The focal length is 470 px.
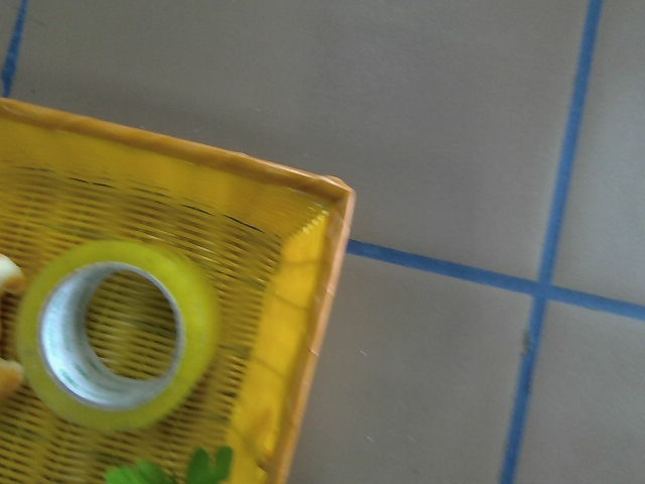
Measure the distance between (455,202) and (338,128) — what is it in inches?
3.83

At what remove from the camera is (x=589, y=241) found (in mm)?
326

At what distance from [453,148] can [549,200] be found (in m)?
0.08

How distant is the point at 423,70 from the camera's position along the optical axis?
33.3 cm

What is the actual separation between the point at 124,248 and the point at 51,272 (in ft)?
0.16

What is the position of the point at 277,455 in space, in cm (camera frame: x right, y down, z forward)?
(-2.5, 11.7, 25.4)

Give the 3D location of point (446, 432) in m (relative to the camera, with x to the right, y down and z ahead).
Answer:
(0.084, 0.131, 0.318)

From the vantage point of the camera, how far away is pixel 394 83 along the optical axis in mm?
332

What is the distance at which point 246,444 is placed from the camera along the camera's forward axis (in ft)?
0.93

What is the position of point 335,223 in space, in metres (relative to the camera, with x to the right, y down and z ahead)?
(0.006, -0.010, 0.264)

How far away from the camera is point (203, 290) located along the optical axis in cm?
29.0

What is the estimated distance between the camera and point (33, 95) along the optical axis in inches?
13.07

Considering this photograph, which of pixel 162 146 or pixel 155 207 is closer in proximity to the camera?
pixel 162 146

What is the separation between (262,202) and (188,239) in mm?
66

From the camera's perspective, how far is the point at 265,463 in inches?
10.18

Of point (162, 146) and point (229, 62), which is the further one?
point (229, 62)

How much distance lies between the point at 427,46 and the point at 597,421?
0.29 metres

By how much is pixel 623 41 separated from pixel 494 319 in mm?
221

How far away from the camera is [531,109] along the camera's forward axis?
0.33m

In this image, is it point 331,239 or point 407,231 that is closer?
point 331,239

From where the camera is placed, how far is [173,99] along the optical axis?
332mm
